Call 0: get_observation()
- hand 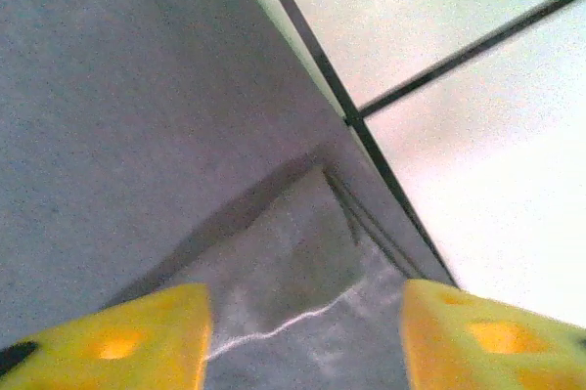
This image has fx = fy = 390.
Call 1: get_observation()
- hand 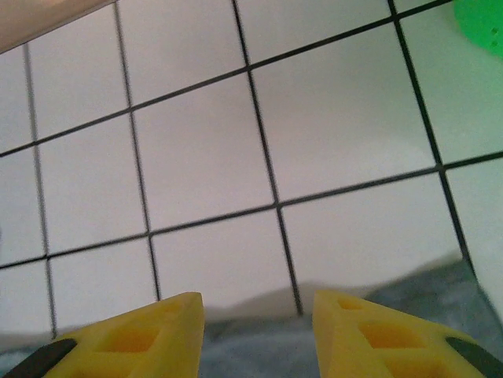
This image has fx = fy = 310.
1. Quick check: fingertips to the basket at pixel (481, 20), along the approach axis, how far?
12.3 centimetres
